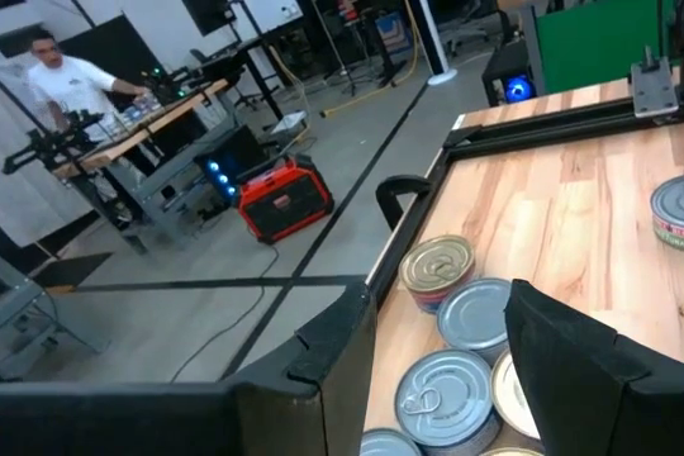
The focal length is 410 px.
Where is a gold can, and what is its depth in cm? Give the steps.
Position in the image: (438, 261)
Endpoints: (400, 277), (472, 253)
Span in the image = √((472 - 400)² + (277 - 253)²) = 76 px
Physical span ≈ 8.4 cm
Depth = focal length · physical span / span in the image = 410 · 8.4 / 76 = 45.3 cm
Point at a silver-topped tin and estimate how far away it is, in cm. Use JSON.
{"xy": [471, 328], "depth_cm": 37.8}
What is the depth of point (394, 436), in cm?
32.2
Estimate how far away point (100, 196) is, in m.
3.187
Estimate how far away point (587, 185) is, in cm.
52.4
